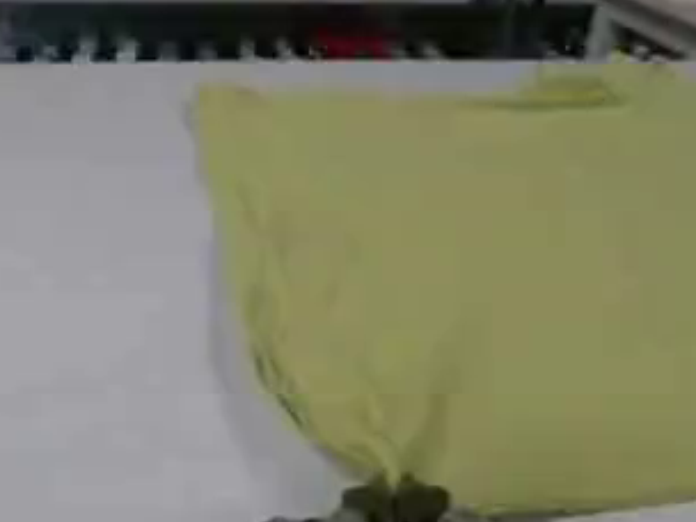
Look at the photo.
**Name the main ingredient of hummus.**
Chickpeas

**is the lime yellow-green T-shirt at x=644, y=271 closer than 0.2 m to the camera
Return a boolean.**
false

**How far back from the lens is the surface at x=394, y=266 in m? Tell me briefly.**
Somewhere near 0.371 m.

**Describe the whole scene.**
A piece of yellow-green fabric, which looks like a garment, lies spread on a white surface. Dark gripper tips at the bottom edge meet the cloth, which is bunched and creased there. Beyond the far edge of the surface is a dark, blurry background with a patch of red.

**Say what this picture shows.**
It shows a blurry view of yellow-green cloth on a white surface, with dark gripper tips at its near edge.

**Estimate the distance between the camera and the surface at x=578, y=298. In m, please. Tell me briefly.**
Estimated at 0.359 m.

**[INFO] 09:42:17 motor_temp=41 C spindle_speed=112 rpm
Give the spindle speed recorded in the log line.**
The spindle speed recorded is 112 rpm.

